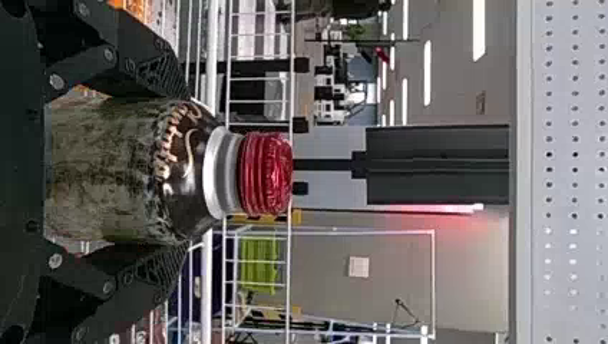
From the camera's viewpoint, the farther of point (x=336, y=288) and point (x=478, y=181) is point (x=336, y=288).
Of point (x=516, y=300) and point (x=385, y=293), the one in front from the camera's view is point (x=516, y=300).
As for point (x=316, y=207) and point (x=537, y=189), the farther away is point (x=316, y=207).
Along the camera's viewing axis, point (x=582, y=270) is 32 centimeters out.
The straight-line distance between point (x=336, y=288) and point (x=516, y=300) is 171 centimeters.
